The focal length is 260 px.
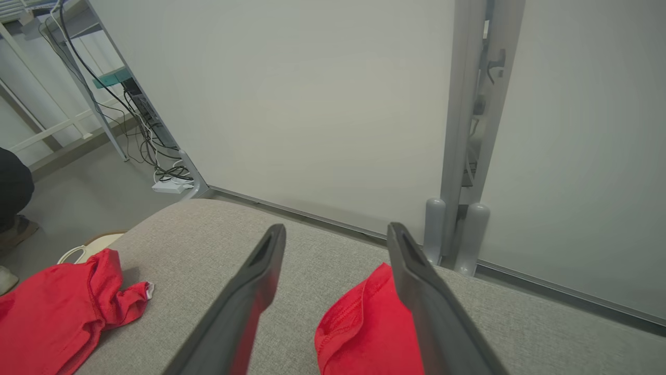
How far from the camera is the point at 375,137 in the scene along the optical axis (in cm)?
48.3

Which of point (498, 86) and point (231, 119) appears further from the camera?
point (231, 119)

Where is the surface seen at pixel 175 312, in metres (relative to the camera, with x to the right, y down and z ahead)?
(-0.178, 0.143, 0.287)

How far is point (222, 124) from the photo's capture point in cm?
74.2

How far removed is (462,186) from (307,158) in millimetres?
346

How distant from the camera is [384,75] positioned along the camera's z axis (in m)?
0.404

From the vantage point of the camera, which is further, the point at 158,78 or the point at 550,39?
the point at 158,78

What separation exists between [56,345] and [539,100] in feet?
2.049

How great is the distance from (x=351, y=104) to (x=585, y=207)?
395 mm

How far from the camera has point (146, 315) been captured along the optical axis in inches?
11.39

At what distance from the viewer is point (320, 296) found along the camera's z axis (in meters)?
0.283

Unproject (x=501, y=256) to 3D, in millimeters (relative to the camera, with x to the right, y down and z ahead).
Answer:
(337, 138, 501)

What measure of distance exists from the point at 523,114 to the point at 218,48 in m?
0.592

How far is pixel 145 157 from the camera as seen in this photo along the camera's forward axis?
61.03 inches

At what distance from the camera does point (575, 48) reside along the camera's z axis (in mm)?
274

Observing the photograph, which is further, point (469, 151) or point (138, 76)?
point (138, 76)

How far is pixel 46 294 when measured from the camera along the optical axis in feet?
0.945
